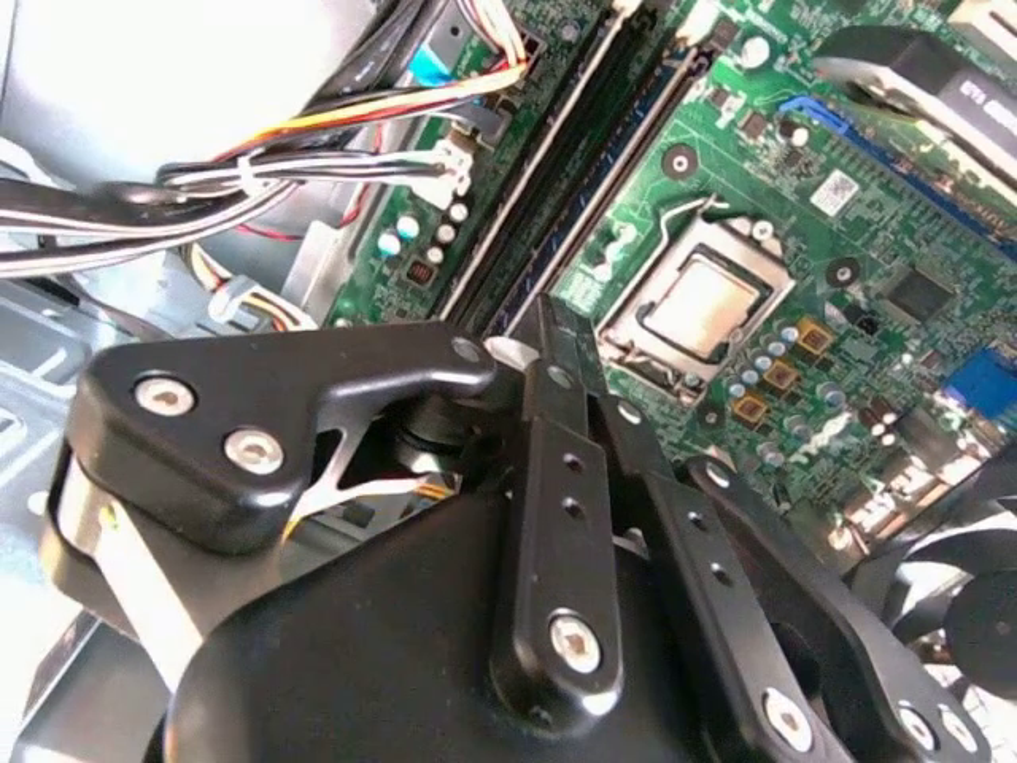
Operator: how far is the motherboard at (x=765, y=189) from the processor socket at (x=711, y=285) in real life
Use inches.
Robot: 1.5 inches
Operator: What's the processor socket at (x=711, y=285)'s width (inches)?
Robot: 2.7 inches
